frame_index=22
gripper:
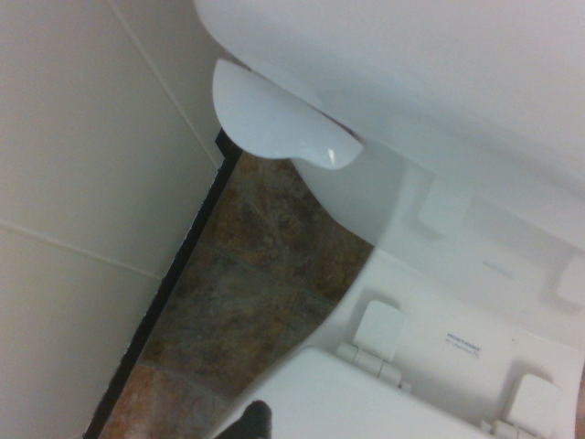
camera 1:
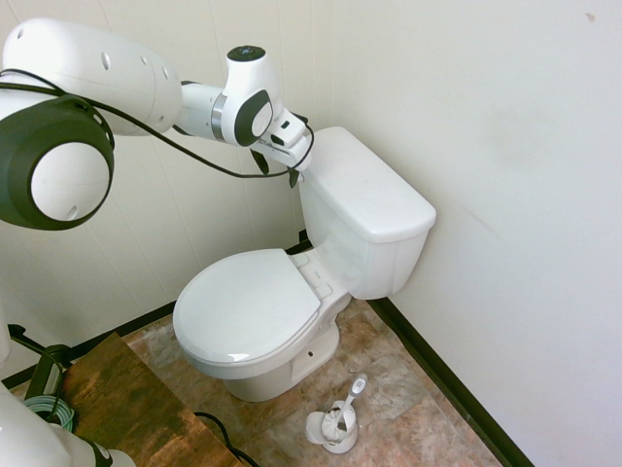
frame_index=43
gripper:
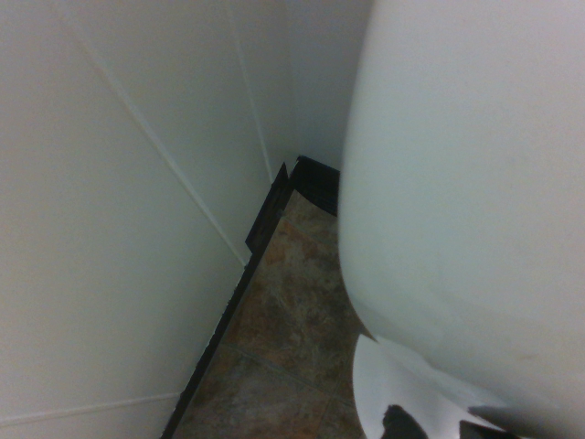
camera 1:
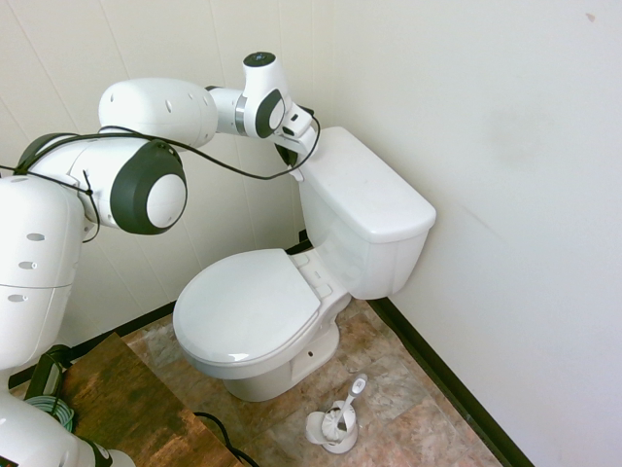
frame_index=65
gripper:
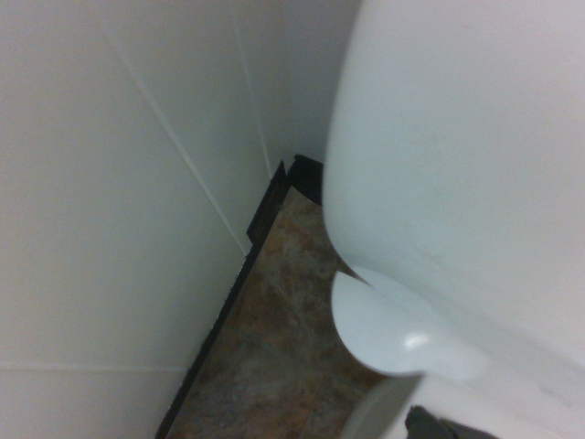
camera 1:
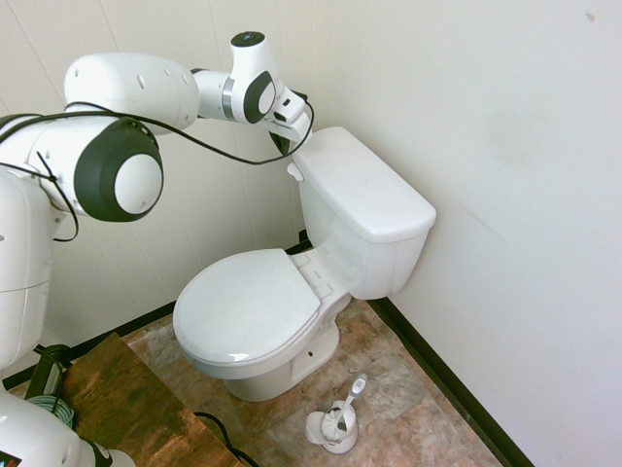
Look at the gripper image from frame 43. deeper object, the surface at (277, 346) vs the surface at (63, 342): the surface at (277, 346)
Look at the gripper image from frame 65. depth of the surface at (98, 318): 45.3 cm
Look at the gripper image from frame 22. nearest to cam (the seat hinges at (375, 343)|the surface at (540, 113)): the surface at (540, 113)
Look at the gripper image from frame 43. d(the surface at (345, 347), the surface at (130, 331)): 40.5 cm
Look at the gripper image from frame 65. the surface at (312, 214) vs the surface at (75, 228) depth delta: 55.9 cm
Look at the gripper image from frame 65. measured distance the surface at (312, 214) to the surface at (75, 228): 58.7 cm
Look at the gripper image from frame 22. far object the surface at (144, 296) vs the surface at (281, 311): the surface at (281, 311)
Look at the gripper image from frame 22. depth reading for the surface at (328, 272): 89.5 cm
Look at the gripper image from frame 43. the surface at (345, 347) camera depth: 81.8 cm
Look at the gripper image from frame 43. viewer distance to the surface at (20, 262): 31.3 cm
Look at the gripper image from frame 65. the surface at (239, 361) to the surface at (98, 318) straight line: 44.4 cm
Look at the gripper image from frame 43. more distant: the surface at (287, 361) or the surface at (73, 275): the surface at (287, 361)
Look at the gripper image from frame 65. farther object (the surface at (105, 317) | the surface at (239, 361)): the surface at (239, 361)
